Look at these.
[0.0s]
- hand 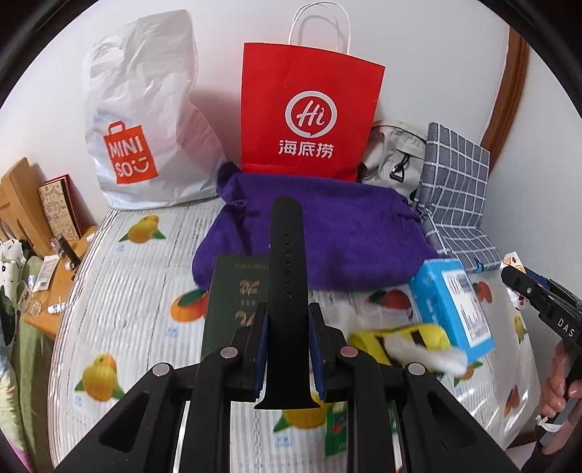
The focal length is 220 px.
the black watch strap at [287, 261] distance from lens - 12.4 cm
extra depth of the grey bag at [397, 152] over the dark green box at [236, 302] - 19.0 cm
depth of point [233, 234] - 28.7 cm
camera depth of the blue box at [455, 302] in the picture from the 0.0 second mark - 22.8 cm
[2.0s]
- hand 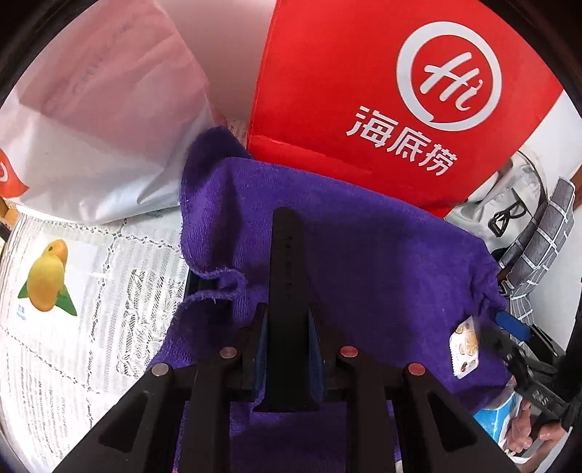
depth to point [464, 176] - 14.7 cm
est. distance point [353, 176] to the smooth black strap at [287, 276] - 10.6 cm
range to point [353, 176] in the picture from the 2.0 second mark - 17.1 cm
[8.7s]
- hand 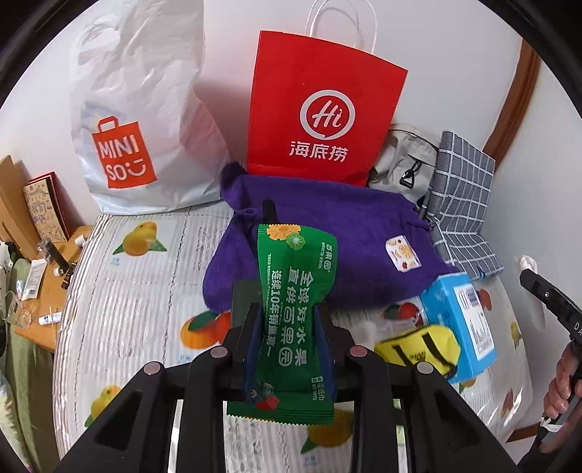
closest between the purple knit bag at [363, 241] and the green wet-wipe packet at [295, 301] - The green wet-wipe packet
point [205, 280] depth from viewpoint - 23.1 cm
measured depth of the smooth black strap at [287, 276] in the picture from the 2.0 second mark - 11.9 cm
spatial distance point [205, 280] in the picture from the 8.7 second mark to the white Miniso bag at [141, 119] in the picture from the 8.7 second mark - 19.6 cm
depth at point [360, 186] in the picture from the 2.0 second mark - 17.9 cm
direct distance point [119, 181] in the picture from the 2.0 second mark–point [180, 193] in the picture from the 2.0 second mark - 4.7 cm
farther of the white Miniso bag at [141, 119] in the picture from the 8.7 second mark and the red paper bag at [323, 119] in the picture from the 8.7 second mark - The red paper bag
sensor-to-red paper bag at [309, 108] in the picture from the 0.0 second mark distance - 30.4 cm
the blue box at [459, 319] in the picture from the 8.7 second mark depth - 22.4 cm
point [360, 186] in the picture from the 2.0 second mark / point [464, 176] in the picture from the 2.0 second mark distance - 10.4 cm
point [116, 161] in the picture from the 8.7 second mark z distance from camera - 20.0 cm
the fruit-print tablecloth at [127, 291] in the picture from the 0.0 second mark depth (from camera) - 24.6 cm
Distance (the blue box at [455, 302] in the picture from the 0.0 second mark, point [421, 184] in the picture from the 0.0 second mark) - 24.7 cm
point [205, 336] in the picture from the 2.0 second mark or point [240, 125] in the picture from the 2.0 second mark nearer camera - Point [205, 336] in the picture from the 2.0 second mark
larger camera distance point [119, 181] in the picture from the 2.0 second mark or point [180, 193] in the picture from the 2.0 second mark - Point [180, 193] in the picture from the 2.0 second mark
